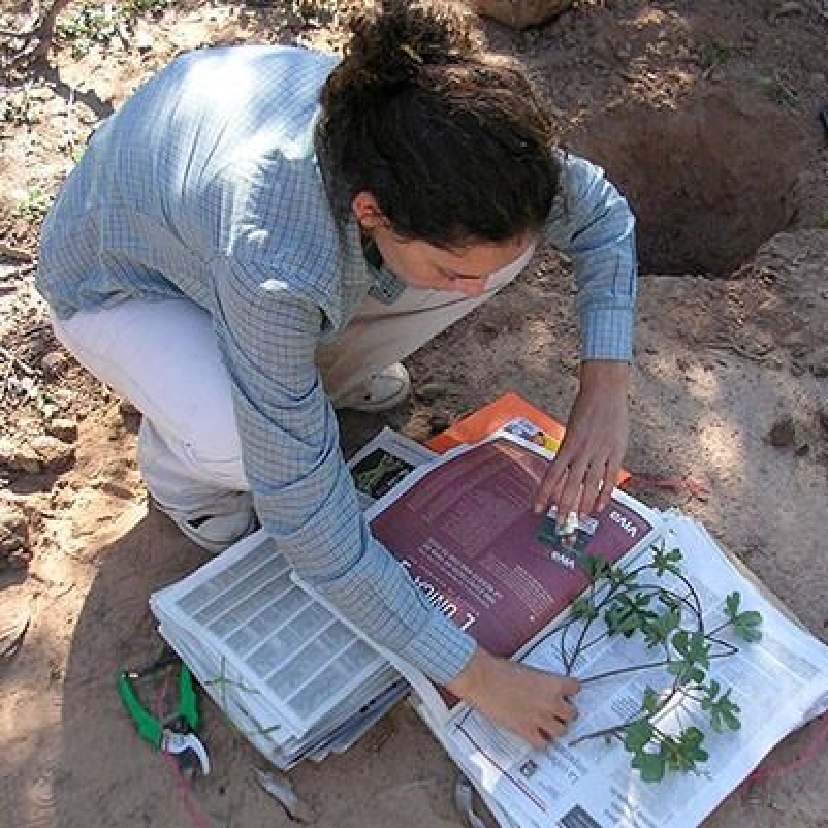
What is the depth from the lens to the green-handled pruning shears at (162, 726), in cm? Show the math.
Edge pixels: (151, 663), (205, 776)
Actual size parallel to the image plane ≈ 23.1 cm
Size in pixels = √((205 − 151)² + (776 − 663)²) = 125 px
Focal length ≈ 1080 px
Distance = focal length × actual size ÷ size in pixels = 1080 × 23.1 ÷ 125 = 199.6 cm
